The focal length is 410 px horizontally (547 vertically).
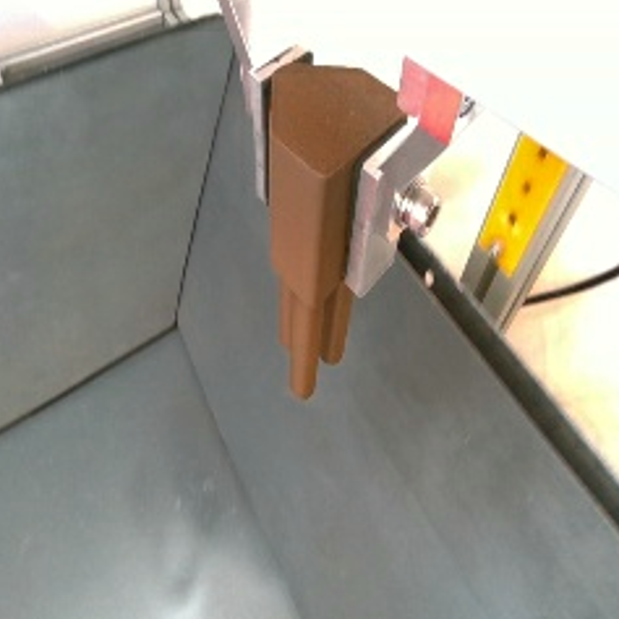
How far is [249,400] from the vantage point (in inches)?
14.30

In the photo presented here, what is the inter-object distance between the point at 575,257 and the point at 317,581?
1.097 ft

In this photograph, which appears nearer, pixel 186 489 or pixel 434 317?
pixel 434 317

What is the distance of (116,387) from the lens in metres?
0.405

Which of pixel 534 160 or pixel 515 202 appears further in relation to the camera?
pixel 515 202

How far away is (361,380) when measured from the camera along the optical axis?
305mm

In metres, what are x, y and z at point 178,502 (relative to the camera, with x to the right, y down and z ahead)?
(-0.116, 0.129, 0.358)

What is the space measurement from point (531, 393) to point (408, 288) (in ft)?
0.301

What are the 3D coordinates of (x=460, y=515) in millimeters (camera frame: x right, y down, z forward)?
(95, 97, 259)

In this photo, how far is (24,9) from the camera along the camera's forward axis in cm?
73.1

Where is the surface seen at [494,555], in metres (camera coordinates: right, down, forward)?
(0.110, 0.110, 0.246)

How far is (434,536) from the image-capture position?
0.266 meters

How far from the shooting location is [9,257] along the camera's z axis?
36.2cm

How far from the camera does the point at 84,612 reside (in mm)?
315

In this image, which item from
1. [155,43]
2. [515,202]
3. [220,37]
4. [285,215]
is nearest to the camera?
[285,215]

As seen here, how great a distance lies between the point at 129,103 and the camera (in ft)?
1.291

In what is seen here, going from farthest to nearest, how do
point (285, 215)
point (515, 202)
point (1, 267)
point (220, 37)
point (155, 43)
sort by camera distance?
point (220, 37)
point (155, 43)
point (1, 267)
point (515, 202)
point (285, 215)

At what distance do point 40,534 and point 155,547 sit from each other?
100 millimetres

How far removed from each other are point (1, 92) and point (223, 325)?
251mm

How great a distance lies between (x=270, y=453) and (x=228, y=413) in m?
0.055

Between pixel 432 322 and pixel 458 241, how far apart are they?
17.9cm

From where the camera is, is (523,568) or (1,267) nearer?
(523,568)

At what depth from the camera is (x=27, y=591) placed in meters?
0.320
